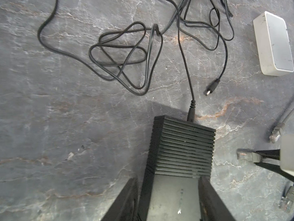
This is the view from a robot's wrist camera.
Q1. In the left-right direction, how far is the white box @ (274, 44) from the fingers (centimetres)?
A1. right by 19.8

Q2. Tell me the gap between the fingertips and the black ribbed switch @ (180, 148). (in centimetres) Leave out the unit.
A2. 4.8

Q3. How much more must the gripper move forward for its fingers to be level with the white box @ (274, 44) (centimetres)? Leave out the unit.
A3. 20.2

Q4. In its own camera frame, must the tool tip rise or drop to point straight at the white box @ (274, 44)?
A4. up

Q5. The loose barrel connector @ (211, 89) — how much sideways and how much up or down to line up (centimetres)?
A5. right by 6.5, then up by 2.4

Q6. how much further does the gripper need to advance to be level with the loose barrel connector @ (211, 89)
(in centimetres) Leave out the unit.
A6. 11.6

